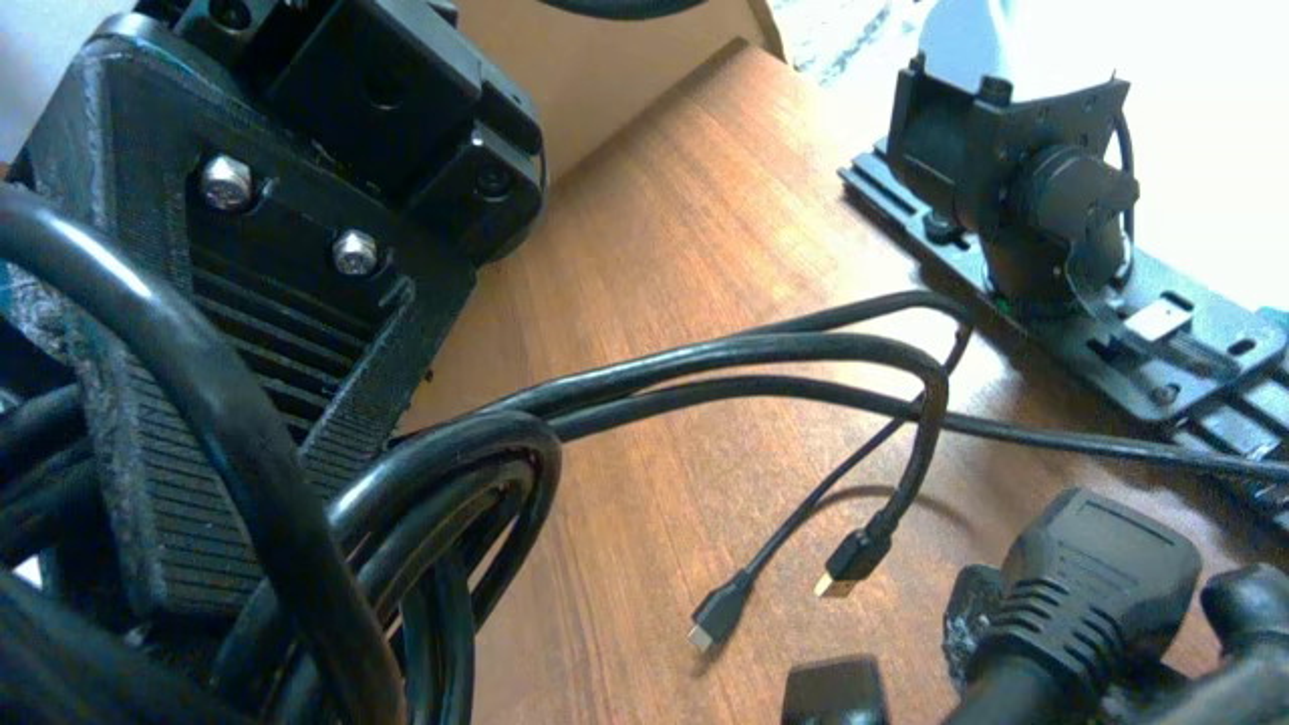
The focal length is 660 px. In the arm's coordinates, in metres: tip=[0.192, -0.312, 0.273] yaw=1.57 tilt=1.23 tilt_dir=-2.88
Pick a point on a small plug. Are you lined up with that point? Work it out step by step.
Small plug: pixel (718, 613)
Spot straight below the gripper: (639, 595)
Offset right in the picture ≈ -0.137 m (measured in the arm's xy plane; from this camera angle, the point appears right of the landing spot)
Offset up in the picture ≈ 0.097 m (measured in the arm's xy plane; from this camera angle, the point appears below the landing spot)
Picture right, in the arm's axes = (cos(yaw), sin(yaw)) = (cos(1.57), sin(1.57)) = (0.001, 1.000)
Picture up, in the arm's axes = (-sin(yaw), cos(yaw)) = (-1.000, 0.001)
Move = offset right × picture right + offset up × picture up = -0.137 × (0.001, 1.000) + 0.097 × (-1.000, 0.001) = (-0.097, -0.137) m
New position = tip + move = (0.192, -0.312) + (-0.097, -0.137) = (0.095, -0.449) m
Length of the move = √((-0.097)² + (-0.137)²) = 0.168 m
Lined up (within 0.02 m)? 0.168 ≥ 0.02, so no
